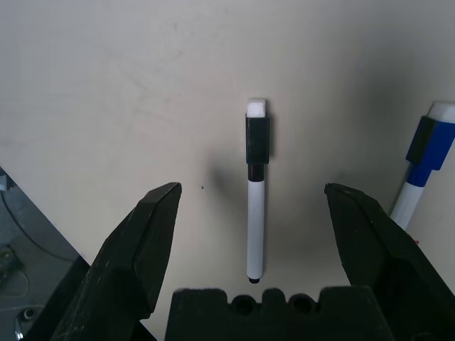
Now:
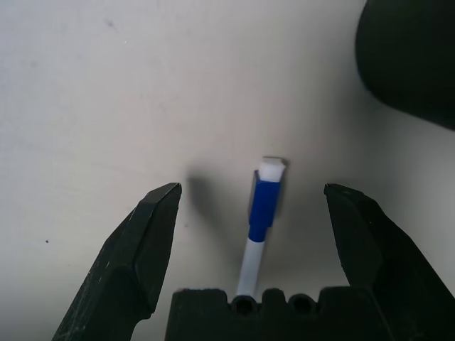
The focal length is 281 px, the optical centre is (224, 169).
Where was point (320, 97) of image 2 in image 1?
out of view
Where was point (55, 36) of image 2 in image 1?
out of view
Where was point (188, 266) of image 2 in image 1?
hidden
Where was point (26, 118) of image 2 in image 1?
[212, 65]
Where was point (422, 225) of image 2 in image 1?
out of view
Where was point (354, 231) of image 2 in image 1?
on the gripper
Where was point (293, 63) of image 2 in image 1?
out of view
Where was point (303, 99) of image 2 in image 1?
out of view
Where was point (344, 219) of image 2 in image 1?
on the gripper
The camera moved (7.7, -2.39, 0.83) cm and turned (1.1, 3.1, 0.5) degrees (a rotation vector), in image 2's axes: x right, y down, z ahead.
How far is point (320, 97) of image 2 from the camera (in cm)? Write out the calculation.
In image 1: out of view, so can't triangulate
Depth by eye: about 11.9 cm
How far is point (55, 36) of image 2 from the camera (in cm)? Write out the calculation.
In image 1: out of view, so can't triangulate
Depth by eye: about 11.3 cm
